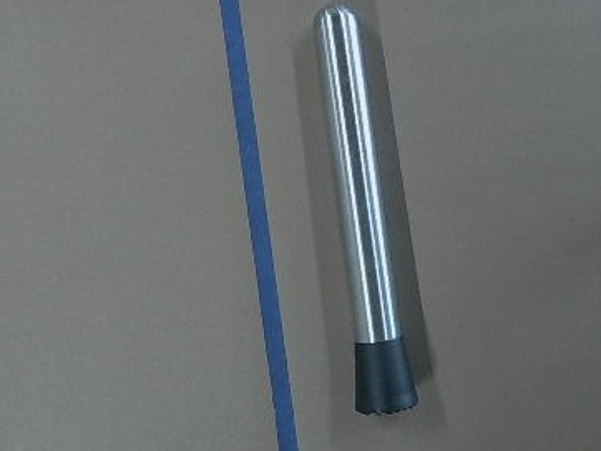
Prompt: depth from camera for the point at [141, 25]
Tell me briefly.
Response: From the lens, the point at [141, 25] is about 16.1 inches away.

Prompt: what is distance of the point at [472, 191] to the camera
Tell me briefly.
Response: The distance from the camera to the point at [472, 191] is 16.0 inches.

Prompt: What's the depth to the point at [138, 295]? Tell me briefly.
Response: The point at [138, 295] sits 16.3 inches from the camera.

